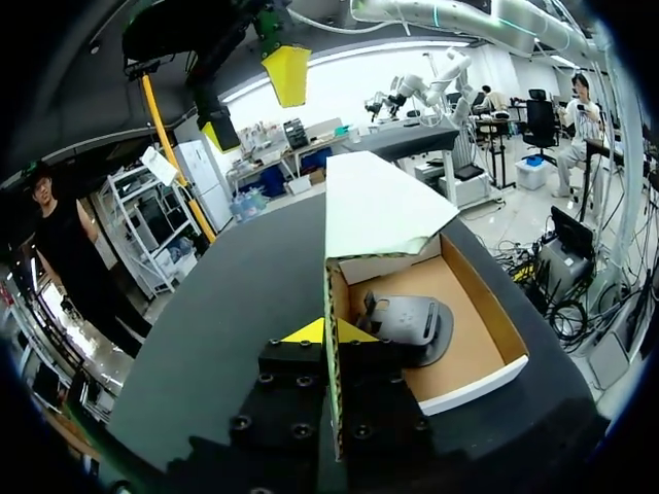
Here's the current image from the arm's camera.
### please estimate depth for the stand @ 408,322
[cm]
The camera is 17.6 cm from the stand @ 408,322.

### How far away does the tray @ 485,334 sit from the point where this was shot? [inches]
Roughly 6.0 in.

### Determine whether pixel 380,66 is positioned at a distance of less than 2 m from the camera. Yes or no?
no

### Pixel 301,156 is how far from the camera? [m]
Estimated at 4.241 m.

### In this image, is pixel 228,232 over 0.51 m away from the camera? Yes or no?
yes

